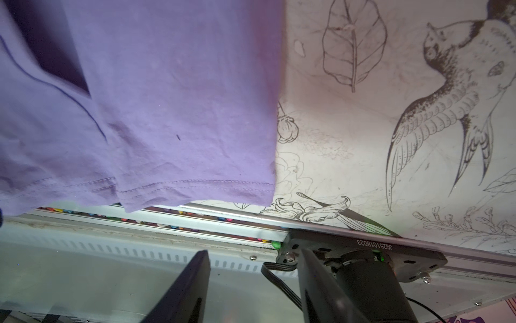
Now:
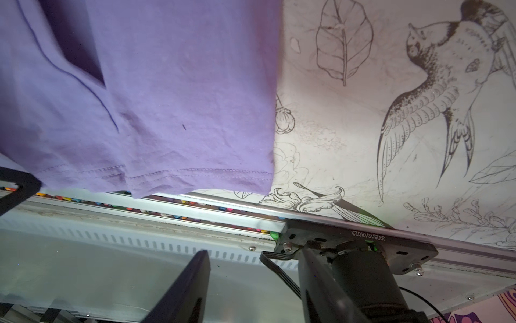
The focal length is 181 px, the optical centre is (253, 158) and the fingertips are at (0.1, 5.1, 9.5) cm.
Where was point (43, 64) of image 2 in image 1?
[17, 74]
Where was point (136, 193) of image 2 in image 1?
[129, 207]
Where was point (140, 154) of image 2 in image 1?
[132, 166]
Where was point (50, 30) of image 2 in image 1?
[22, 38]
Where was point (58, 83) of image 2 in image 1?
[36, 93]
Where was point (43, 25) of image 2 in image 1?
[13, 33]
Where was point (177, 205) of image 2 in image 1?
[173, 216]
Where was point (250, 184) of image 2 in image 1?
[250, 196]
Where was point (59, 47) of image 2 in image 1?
[34, 55]
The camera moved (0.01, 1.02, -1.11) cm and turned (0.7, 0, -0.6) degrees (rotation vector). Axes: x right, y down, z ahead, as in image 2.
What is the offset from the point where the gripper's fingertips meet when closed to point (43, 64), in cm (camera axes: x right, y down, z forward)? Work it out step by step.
Same point in image 1: (17, 74)
Lens distortion: small
Without the rotation = (17, 74) rotated by (-0.7, 0, 0.6) degrees = (19, 74)
Parallax in x = 19 - 43 = -24 px
Pixels from centre = 19 - 253 = -234 px
Depth = (focal length × move right - pixels from centre × move ahead) / parallax = (181 × 0.01 - (-234) × (-1.11)) / (-24) = (1.81 - 259.74) / (-24) = -257.93 / (-24) = 10.7 cm
Right of the camera ≈ -12.5 cm
Down from the camera ≈ -5.2 cm
Offset = (right, down, depth) - fingertips = (-12.5, -5.2, 10.7) - (0.1, 5.1, 9.5) = (-12.6, -10.3, 1.2) cm
Would closing now pinch that exact spot? no
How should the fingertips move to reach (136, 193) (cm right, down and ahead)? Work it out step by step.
Same point in image 1: (129, 207)
Lens distortion: small
Without the rotation = (129, 207) rotated by (-0.7, 0, 0.6) degrees = (128, 208)
Parallax in y = 208 - 193 = 15 px
Pixels from centre = 208 - 158 = 50 px
Depth = (focal length × move down - pixels from centre × move ahead) / parallax = (181 × 1.02 - 50 × (-1.11)) / 15 = (184.62 - (-55.5)) / 15 = 240.12 / 15 = 16.0 cm
Right of the camera ≈ -10.3 cm
Down from the camera ≈ 2.9 cm
Offset = (right, down, depth) - fingertips = (-10.3, 2.9, 16.0) - (0.1, 5.1, 9.5) = (-10.4, -2.2, 6.5) cm
Would closing now pinch that exact spot? no
